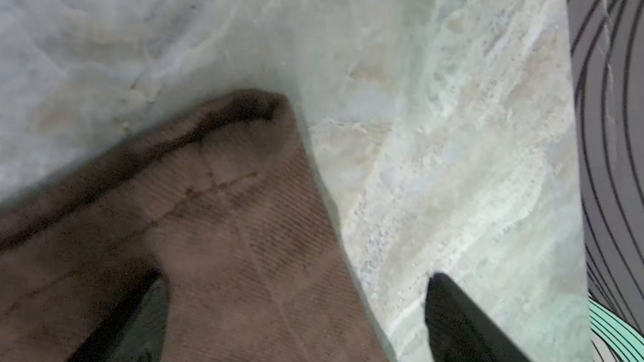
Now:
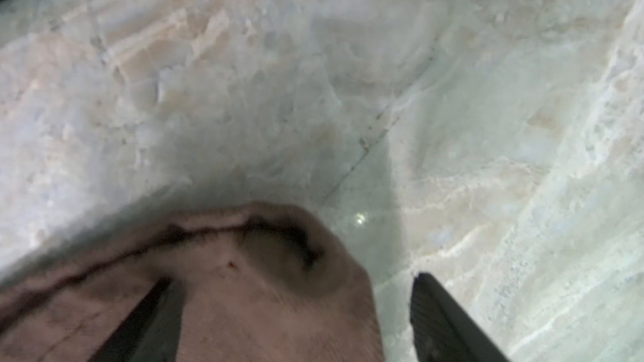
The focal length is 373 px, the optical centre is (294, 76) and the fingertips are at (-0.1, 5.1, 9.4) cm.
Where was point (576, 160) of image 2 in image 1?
[420, 113]
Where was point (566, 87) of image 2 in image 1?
[389, 32]
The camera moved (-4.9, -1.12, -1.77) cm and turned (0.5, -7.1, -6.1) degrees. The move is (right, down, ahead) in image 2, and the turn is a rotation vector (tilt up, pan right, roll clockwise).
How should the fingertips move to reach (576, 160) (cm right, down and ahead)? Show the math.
Match in image 1: (420, 113)
Lens distortion: small
Without the rotation = (420, 113) rotated by (-0.5, 7.1, 6.1) degrees = (469, 135)
Disparity in x = 469 - 576 = -107 px
Pixels from centre = 469 - 294 = 175 px
Depth = (focal length * move right - pixels from centre * move ahead) / disparity = (373 * (-4.9) - 175 * (-1.77)) / (-107) = (-1827.7 - (-309.75)) / (-107) = -1517.95 / (-107) = 14.2 cm
Right of the camera ~ 10.8 cm
Down from the camera ~ 3.0 cm
Offset = (right, down, depth) - fingertips = (10.8, 3.0, 14.2) - (-0.1, 5.1, 9.4) = (10.9, -2.1, 4.8) cm
Between the fingers? no
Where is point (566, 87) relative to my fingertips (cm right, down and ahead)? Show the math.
Match in image 1: (389, 32)
Lens distortion: small
Without the rotation = (389, 32) rotated by (-0.5, 7.1, 6.1) degrees = (444, 47)
Disparity in x = 444 - 566 = -122 px
Pixels from centre = 444 - 294 = 150 px
Depth = (focal length * move right - pixels from centre * move ahead) / disparity = (373 * (-4.9) - 150 * (-1.77)) / (-122) = (-1827.7 - (-265.5)) / (-122) = -1562.2 / (-122) = 12.8 cm
Right of the camera = (x - centre x) * depth / focal length = (566 - 294) * 12.8 / 373 = 9.3 cm
Down from the camera = (y - centre y) * depth / focal length = (87 - 76) * 12.8 / 373 = 0.4 cm
Offset = (right, down, depth) - fingertips = (9.3, 0.4, 12.8) - (-0.1, 5.1, 9.4) = (9.4, -4.7, 3.4) cm
Between the fingers? no
